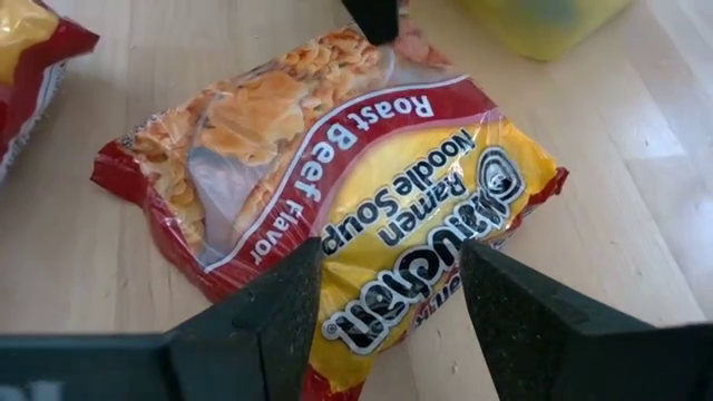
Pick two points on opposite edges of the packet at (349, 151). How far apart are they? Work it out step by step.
Real span ≈ 10.7 cm
Opposite edges: (207, 296), (442, 57)
Span in pixels = √((442 - 207)² + (296 - 57)²) = 335 px
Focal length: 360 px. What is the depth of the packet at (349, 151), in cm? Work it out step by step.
Depth = focal length × real span / span in pixels = 360 × 10.7 / 335 = 11.5 cm
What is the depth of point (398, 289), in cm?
9.6
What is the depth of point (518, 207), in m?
0.11
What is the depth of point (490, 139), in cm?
11.5
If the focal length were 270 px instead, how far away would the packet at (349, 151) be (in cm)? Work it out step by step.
Depth = focal length × real span / span in pixels = 270 × 10.7 / 335 = 8.6 cm
